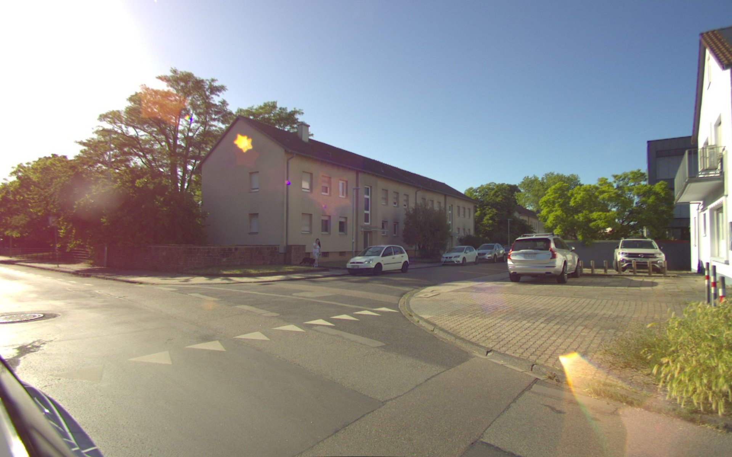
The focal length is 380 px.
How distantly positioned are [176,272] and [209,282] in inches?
148

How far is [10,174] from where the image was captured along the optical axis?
3959 cm

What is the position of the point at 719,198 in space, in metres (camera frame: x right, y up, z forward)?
(11.57, 0.88, 12.23)

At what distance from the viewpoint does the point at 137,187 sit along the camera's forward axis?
23724 millimetres

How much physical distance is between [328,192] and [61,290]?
17.7m

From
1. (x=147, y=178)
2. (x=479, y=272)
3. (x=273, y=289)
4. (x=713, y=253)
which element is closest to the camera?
(x=273, y=289)

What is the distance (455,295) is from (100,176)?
1064 inches

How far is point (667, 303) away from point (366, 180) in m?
24.4

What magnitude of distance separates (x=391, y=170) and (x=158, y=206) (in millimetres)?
25097

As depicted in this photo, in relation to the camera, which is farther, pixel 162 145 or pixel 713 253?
pixel 162 145

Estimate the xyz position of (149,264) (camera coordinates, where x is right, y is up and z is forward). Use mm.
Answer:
(-11295, -1959, 20386)

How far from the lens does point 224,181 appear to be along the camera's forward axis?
91.2 ft

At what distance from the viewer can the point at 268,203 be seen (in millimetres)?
24971

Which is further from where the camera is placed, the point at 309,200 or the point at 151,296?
the point at 309,200

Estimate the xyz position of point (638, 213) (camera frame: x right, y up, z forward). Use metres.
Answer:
(18.10, 0.90, 24.72)

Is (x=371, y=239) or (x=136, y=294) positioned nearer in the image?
(x=136, y=294)

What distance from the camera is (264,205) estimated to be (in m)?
25.2

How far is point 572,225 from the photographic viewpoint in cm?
2620

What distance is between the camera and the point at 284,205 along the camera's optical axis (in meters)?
24.2

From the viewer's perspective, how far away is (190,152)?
3332 cm

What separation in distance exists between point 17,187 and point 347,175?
115 ft

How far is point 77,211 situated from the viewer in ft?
79.5

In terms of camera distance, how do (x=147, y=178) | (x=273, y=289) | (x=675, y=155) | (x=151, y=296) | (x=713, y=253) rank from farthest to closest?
(x=675, y=155) → (x=147, y=178) → (x=713, y=253) → (x=273, y=289) → (x=151, y=296)
